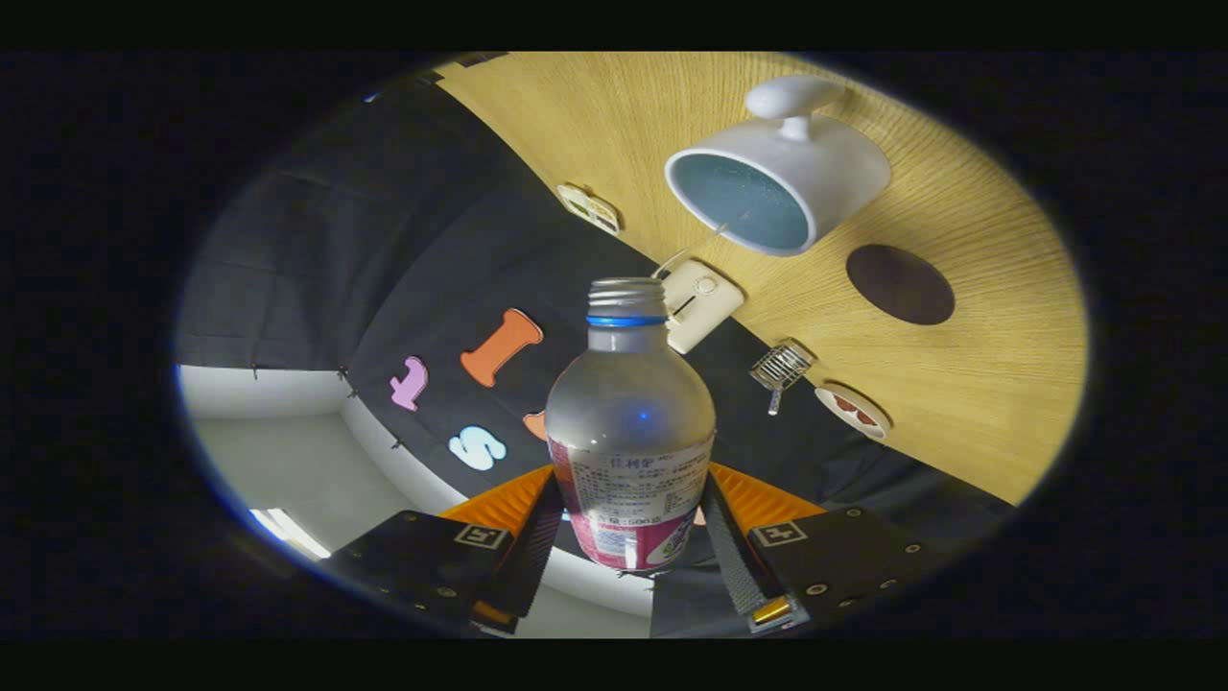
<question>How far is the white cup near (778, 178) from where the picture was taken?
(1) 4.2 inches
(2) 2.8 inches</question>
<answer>(2) 2.8 inches</answer>
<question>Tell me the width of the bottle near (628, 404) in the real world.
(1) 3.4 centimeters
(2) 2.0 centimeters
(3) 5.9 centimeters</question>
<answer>(3) 5.9 centimeters</answer>
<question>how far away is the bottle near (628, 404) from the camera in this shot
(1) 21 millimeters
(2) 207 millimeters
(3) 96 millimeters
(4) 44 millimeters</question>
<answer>(3) 96 millimeters</answer>
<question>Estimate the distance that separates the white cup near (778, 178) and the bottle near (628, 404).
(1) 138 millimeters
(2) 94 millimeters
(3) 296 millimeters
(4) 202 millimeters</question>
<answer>(2) 94 millimeters</answer>
